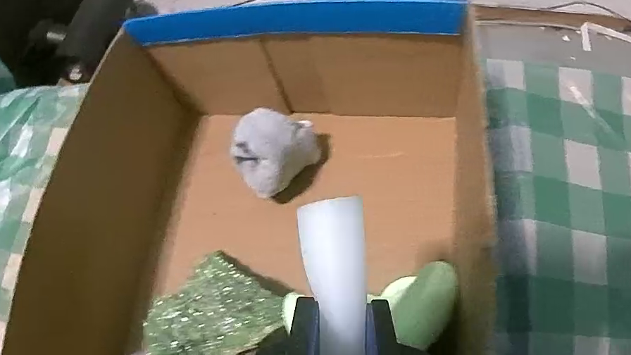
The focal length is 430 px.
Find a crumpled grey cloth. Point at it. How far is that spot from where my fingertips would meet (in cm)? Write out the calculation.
Where the fingertips would meet: pixel (336, 310), depth ≈ 13.1 cm
Crumpled grey cloth: pixel (274, 151), depth ≈ 26.1 cm
Forward = object depth − fingertip depth = 26.1 − 13.1 = 13.0 cm
Right of the fingertips ≈ -3.8 cm
Down from the fingertips ≈ -6.3 cm
Straight-line distance = √(forward² + right² + down²) = √(13.0² + (-3.8)² + (-6.3)²) = 14.9 cm
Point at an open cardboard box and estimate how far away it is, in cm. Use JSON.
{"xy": [59, 218], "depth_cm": 21.4}
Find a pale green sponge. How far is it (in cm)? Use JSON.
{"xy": [425, 302], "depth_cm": 20.7}
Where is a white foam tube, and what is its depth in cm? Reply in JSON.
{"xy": [334, 281], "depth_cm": 12.2}
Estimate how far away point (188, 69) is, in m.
0.292
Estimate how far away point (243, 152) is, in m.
0.283
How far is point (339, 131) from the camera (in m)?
0.319
